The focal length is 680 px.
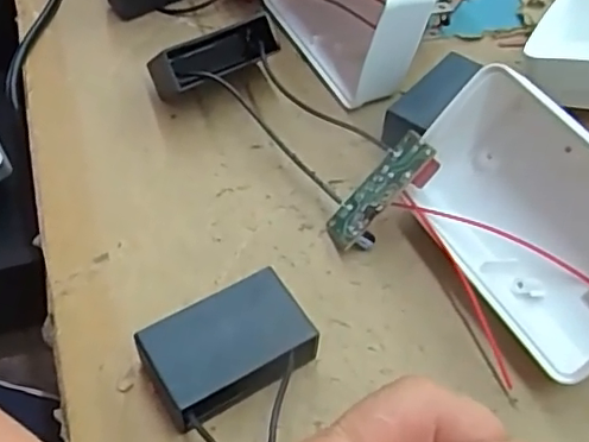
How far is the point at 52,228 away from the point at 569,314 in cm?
17.9

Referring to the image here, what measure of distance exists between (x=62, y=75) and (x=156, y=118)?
5.2 centimetres

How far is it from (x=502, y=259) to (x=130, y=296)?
0.405ft

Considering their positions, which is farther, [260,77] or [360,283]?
[260,77]

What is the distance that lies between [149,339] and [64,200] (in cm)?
8.4

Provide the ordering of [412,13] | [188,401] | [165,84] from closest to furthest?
1. [188,401]
2. [412,13]
3. [165,84]

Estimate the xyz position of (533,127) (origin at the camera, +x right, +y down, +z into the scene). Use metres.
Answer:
(0.080, -0.031, 0.234)

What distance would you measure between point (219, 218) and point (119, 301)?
48 millimetres

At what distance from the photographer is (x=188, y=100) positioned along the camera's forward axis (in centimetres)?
28.3

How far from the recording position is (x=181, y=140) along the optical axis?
0.892 ft

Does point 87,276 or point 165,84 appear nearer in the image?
point 87,276

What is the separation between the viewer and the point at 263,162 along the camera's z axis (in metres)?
0.267

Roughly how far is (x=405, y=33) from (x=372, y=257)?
89 millimetres

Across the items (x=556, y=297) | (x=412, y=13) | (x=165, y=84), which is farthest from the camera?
(x=165, y=84)

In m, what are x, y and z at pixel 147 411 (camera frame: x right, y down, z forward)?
(-0.044, 0.057, 0.202)

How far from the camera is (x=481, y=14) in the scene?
1.114 feet

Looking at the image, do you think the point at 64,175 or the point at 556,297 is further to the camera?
the point at 64,175

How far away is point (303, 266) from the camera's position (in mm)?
236

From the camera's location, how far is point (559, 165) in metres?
0.228

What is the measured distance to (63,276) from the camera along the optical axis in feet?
0.756

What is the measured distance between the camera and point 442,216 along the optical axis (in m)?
0.232

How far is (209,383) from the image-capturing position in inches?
7.44

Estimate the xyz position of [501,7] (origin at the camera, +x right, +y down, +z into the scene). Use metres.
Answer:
(0.102, -0.105, 0.340)
